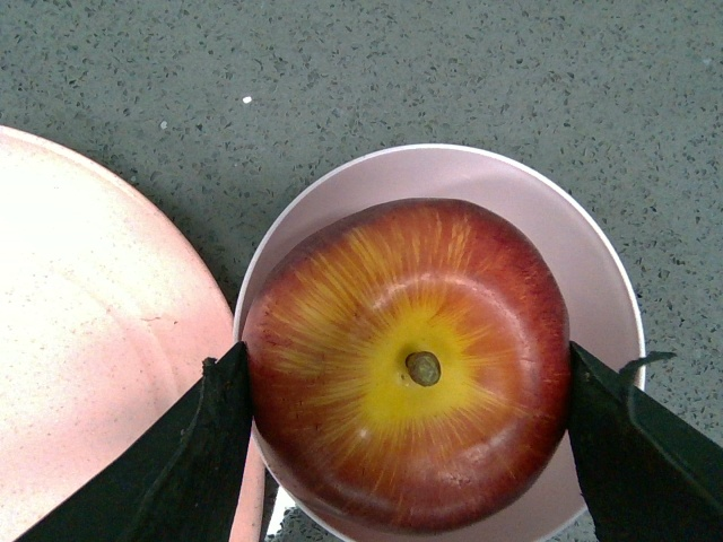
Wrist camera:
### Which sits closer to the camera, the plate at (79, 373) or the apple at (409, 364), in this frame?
the apple

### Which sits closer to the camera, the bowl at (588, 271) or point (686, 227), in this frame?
the bowl at (588, 271)

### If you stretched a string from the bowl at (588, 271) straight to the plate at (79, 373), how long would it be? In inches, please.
6.7 in

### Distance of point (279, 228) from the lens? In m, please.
0.129 m

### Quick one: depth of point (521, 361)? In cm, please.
8.6 cm

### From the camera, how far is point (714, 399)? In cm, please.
18.1 cm

